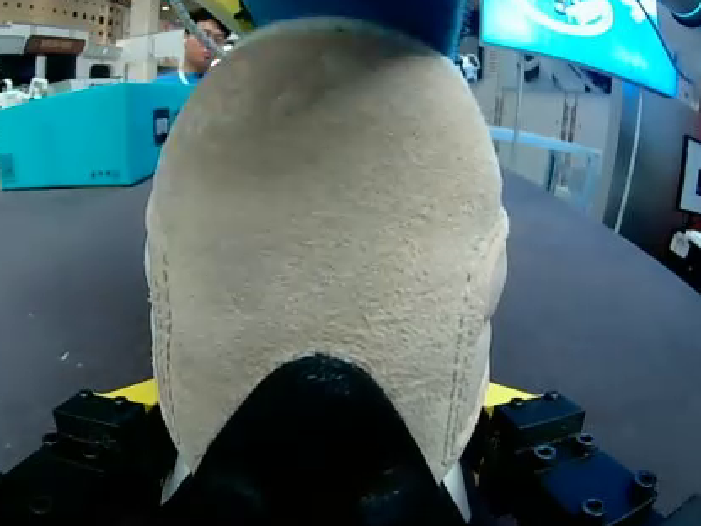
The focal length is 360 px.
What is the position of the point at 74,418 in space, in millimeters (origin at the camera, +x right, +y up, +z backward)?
(-59, -36, -55)

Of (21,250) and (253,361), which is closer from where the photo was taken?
(253,361)

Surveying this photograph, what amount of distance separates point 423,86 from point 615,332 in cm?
22.1

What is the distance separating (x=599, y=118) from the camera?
2.496 meters

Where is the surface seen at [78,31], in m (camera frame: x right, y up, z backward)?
(-5.438, 4.665, -4.456)

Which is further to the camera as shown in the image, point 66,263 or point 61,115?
point 61,115

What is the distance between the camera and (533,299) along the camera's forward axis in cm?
21.9

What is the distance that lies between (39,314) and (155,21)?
303.77 inches

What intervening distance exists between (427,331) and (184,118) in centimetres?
5.6

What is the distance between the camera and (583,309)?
0.208 m

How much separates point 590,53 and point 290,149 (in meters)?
1.727

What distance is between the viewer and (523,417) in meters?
0.072

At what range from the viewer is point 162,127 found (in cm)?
46.0

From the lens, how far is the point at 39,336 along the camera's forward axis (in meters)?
0.134

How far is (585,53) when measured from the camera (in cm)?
109.4

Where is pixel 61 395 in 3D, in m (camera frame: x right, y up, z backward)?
(-0.121, -0.059, -0.107)

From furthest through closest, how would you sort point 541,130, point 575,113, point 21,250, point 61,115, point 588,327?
1. point 541,130
2. point 575,113
3. point 61,115
4. point 21,250
5. point 588,327

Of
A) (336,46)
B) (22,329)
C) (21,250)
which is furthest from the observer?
(21,250)

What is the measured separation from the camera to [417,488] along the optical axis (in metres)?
0.054

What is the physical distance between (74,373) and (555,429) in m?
0.180

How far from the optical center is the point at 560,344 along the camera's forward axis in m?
0.174

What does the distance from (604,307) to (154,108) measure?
574 mm

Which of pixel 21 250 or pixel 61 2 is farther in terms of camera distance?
pixel 61 2
